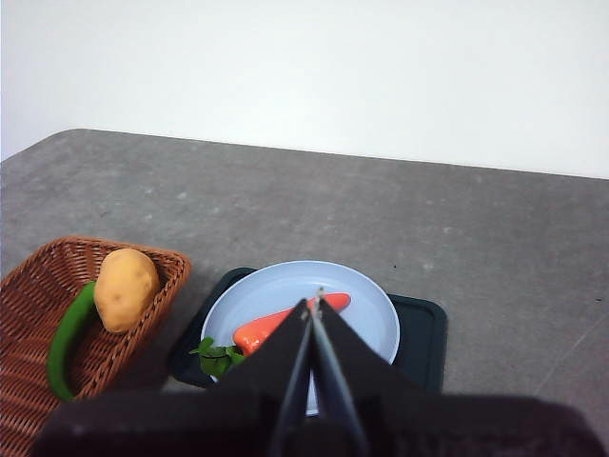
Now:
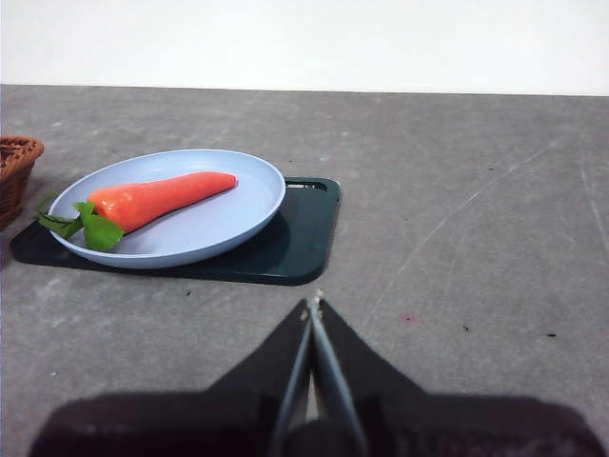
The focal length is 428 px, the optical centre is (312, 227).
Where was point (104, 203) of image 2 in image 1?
[247, 342]
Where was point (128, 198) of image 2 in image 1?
[265, 336]
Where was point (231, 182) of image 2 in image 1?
[346, 301]
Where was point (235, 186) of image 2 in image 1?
[349, 303]
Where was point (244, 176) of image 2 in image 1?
[355, 294]
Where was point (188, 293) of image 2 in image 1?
hidden
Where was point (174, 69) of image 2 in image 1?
[280, 132]
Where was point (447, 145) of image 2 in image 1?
[553, 258]
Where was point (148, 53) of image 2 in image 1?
[258, 117]
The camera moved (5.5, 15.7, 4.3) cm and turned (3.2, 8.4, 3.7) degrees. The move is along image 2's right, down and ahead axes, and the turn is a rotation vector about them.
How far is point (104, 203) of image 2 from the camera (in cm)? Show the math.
Match in image 1: (247, 342)
Lens distortion: small
Without the rotation = (247, 342) rotated by (-3.2, -8.4, -3.7) degrees = (188, 379)
Parallax in y = 379 - 203 = 176 px
Pixels from centre = 379 - 227 = 152 px
Depth = (focal length * move down - pixels from centre * move ahead) / parallax = (428 * 15.7 - 152 * 4.3) / 176 = (6719.6 - 653.6) / 176 = 6066 / 176 = 34.5 cm
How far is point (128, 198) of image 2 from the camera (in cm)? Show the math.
Match in image 1: (265, 336)
Lens distortion: small
Without the rotation = (265, 336) rotated by (-3.2, -8.4, -3.7) degrees = (207, 370)
Parallax in y = 370 - 198 = 172 px
Pixels from centre = 370 - 227 = 143 px
Depth = (focal length * move down - pixels from centre * move ahead) / parallax = (428 * 15.7 - 143 * 4.3) / 172 = (6719.6 - 614.9) / 172 = 6104.7 / 172 = 35.5 cm
